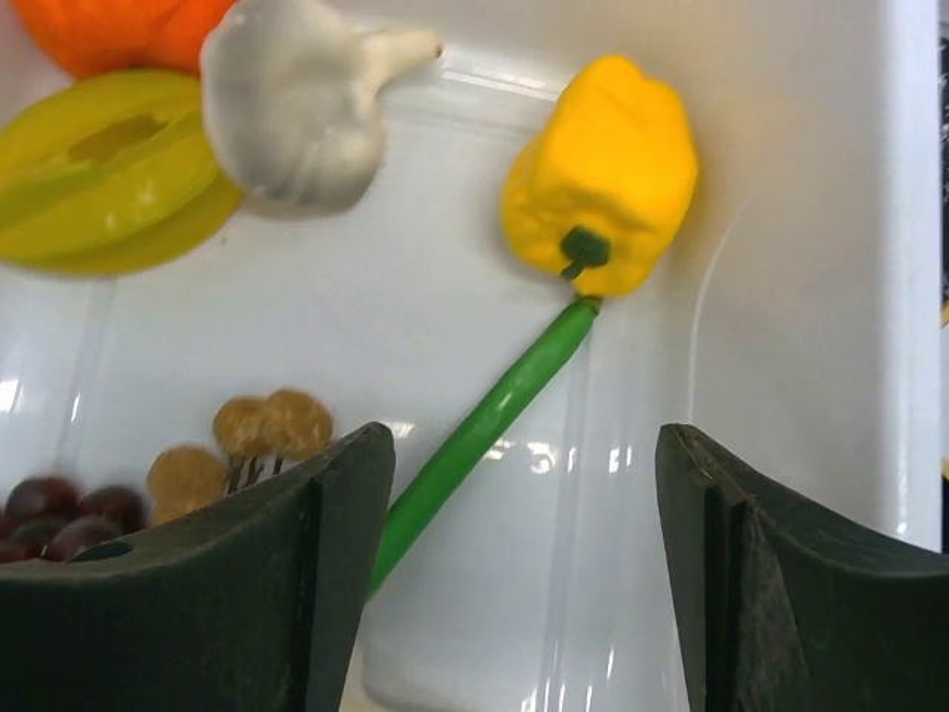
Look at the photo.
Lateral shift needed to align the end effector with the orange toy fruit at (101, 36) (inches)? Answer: Left by 5.6 in
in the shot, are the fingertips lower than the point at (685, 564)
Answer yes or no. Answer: No
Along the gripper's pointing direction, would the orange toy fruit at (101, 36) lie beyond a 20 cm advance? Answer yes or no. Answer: No
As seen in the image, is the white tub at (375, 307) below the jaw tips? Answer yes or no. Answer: No
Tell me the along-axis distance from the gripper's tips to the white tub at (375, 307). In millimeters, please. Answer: 111 mm
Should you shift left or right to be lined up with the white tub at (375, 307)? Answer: Left
